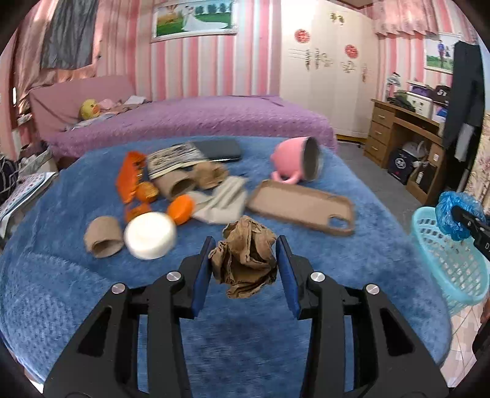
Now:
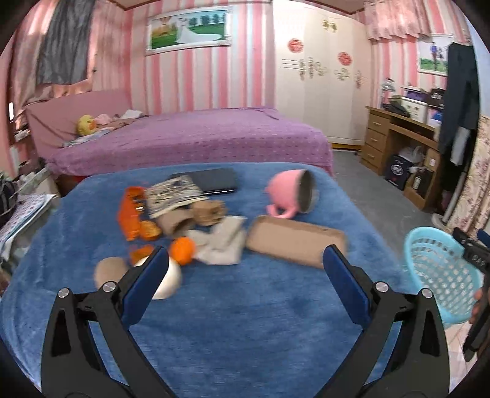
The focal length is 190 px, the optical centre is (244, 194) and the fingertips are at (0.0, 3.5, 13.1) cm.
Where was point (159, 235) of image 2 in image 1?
[157, 196]
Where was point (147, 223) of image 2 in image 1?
[145, 185]
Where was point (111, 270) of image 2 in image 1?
[102, 228]
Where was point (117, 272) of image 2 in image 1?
[109, 230]
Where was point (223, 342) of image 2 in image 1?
[218, 308]
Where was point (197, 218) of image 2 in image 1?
[198, 180]
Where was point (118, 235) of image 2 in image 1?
[115, 199]
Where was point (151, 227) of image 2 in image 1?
[149, 189]
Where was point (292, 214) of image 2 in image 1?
[297, 178]
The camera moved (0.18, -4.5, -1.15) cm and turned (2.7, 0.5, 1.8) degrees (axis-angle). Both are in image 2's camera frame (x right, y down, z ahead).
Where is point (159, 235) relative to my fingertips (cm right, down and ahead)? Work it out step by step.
Same point in image 1: (157, 196)
Lens distortion: too large to triangulate
Estimated depth ~ 28.2 cm
Right of the camera ~ -13.9 cm
Down from the camera ~ 6.7 cm
From the fingertips = (right, down, depth) - fingertips = (-13.9, 6.7, 28.2) - (0.0, 3.5, 13.1) = (-13.9, 3.2, 15.1) cm
Between the fingers? no
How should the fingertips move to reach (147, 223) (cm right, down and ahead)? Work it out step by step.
Same point in image 1: (145, 185)
Lens distortion: too large to triangulate
Estimated depth ~ 27.3 cm
Right of the camera ~ -15.6 cm
Down from the camera ~ 4.7 cm
From the fingertips = (right, down, depth) - fingertips = (-15.6, 4.7, 27.3) - (0.0, 3.5, 13.1) = (-15.6, 1.2, 14.2) cm
Between the fingers? no
